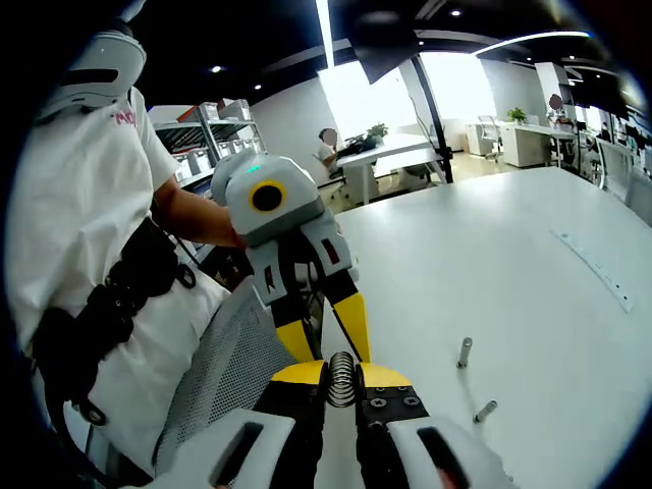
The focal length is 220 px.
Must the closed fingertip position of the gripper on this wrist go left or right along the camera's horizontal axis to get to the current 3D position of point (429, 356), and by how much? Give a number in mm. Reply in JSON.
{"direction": "right", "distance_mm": 125}

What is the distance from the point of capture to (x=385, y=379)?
8.9cm

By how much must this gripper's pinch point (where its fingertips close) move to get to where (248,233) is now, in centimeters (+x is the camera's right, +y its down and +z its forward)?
(-7.7, -8.4, 4.3)

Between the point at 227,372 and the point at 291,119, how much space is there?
14.449 feet

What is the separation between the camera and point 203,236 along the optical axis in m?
0.291

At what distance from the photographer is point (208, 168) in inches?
61.26

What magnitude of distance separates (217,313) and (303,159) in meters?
4.230

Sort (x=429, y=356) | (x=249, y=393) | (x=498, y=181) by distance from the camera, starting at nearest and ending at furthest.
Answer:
(x=249, y=393) < (x=429, y=356) < (x=498, y=181)

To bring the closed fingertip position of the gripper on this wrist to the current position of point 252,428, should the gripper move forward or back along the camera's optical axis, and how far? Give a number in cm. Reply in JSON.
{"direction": "back", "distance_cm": 7.6}

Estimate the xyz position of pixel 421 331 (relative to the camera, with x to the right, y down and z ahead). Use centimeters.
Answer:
(12.8, 10.6, 29.5)

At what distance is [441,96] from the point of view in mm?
2995

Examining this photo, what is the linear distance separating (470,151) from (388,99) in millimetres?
1964

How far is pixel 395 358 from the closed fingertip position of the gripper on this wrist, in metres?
0.186

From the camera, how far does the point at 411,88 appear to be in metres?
2.965

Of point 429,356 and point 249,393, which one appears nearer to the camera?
point 249,393

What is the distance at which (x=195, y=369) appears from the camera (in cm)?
20.3

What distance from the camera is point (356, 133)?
3621 millimetres

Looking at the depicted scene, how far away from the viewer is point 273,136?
365.3cm

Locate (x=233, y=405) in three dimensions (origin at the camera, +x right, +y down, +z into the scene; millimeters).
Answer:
(-127, 180, 203)

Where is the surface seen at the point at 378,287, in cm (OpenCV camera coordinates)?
(8.2, 5.1, 40.6)

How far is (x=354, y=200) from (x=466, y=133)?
3.227 m

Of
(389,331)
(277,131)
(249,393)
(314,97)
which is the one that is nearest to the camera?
(249,393)

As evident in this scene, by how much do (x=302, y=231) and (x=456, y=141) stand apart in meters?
4.881

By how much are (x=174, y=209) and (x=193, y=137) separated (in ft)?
7.145

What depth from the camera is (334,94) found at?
3176 mm

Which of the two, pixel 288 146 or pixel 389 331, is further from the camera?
pixel 288 146
